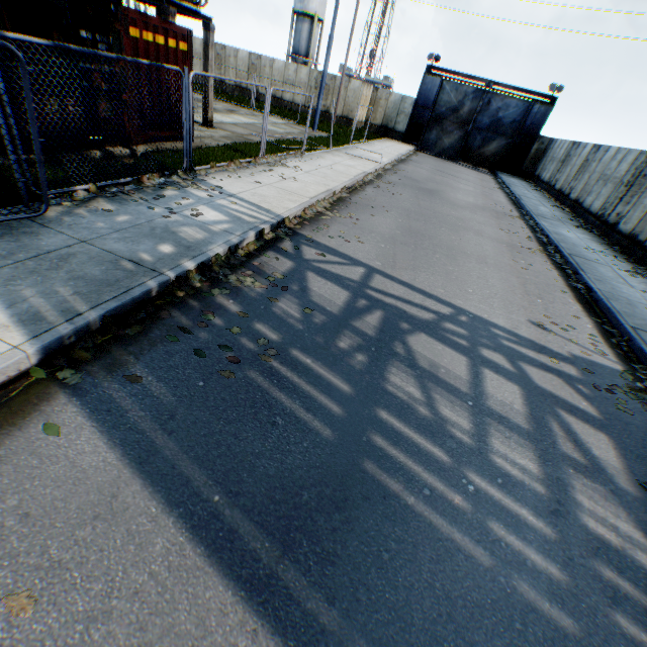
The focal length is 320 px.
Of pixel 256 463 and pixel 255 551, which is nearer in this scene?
pixel 255 551

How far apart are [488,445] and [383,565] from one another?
1868 mm

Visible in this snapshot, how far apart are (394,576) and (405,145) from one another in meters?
34.1

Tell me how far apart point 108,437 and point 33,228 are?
3.83m

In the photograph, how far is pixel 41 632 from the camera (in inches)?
70.6

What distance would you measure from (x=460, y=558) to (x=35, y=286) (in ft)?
16.7

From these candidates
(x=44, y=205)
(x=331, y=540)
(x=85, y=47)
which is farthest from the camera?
(x=85, y=47)

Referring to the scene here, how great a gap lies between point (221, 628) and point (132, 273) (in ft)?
13.0

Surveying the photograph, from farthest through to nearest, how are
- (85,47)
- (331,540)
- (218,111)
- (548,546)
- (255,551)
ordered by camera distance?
(218,111)
(85,47)
(548,546)
(331,540)
(255,551)

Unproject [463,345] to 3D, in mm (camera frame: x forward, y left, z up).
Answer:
(5117, -2215, -344)

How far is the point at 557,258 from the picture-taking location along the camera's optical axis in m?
10.6

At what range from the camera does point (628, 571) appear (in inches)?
110

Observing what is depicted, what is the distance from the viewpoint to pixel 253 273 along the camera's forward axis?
17.9 ft

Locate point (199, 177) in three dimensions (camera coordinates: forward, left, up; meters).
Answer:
(8.33, 3.19, 3.76)

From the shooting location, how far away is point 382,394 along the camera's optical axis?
3850mm

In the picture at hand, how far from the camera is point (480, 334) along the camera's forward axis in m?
5.52

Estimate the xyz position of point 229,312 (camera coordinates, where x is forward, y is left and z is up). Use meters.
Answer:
(4.45, 1.29, 0.15)

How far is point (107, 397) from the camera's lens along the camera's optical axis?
9.90ft

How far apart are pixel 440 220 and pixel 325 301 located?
7.78m

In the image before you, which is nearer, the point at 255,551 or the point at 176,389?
the point at 255,551

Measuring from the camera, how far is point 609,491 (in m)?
3.45

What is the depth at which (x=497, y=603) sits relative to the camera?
2396mm
